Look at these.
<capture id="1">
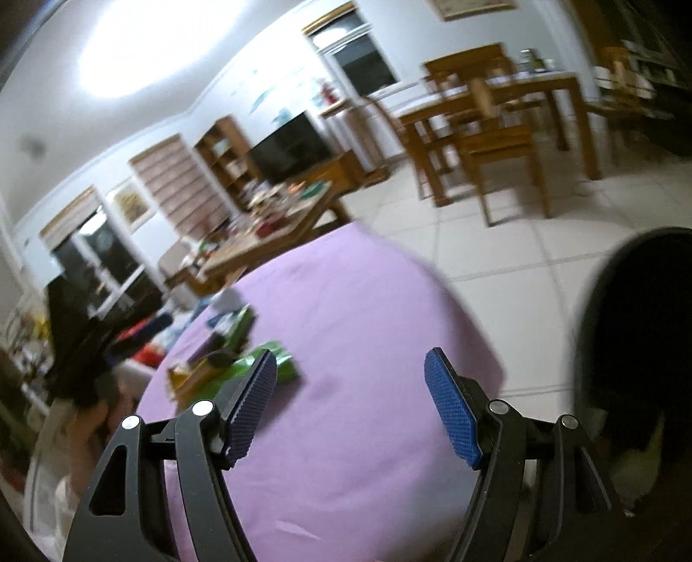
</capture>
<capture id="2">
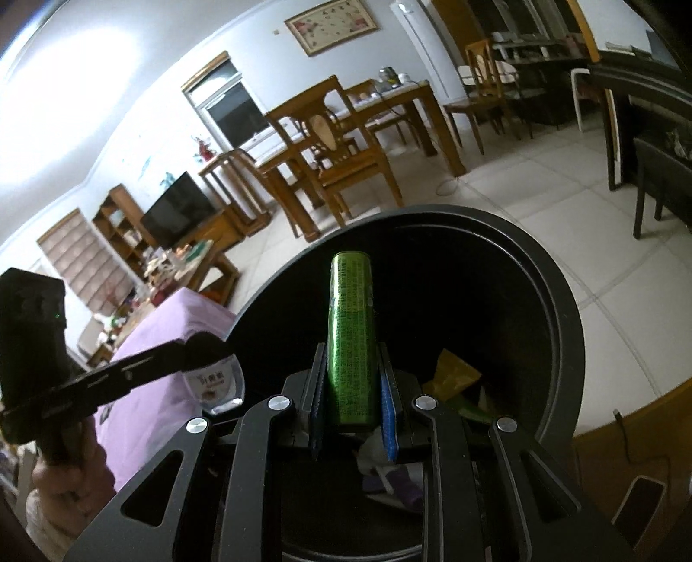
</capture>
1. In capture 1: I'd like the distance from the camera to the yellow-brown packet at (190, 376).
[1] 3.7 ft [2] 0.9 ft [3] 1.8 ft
2
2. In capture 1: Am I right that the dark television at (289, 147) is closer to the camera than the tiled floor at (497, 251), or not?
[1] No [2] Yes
1
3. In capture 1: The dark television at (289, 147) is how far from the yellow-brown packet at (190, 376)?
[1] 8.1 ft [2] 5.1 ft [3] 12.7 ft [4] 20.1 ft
3
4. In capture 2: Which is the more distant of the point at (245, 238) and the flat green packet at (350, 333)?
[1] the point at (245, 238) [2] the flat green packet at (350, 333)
1
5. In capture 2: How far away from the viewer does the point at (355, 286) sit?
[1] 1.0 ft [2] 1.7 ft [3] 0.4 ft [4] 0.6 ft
3
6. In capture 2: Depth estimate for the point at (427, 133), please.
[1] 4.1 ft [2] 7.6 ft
2
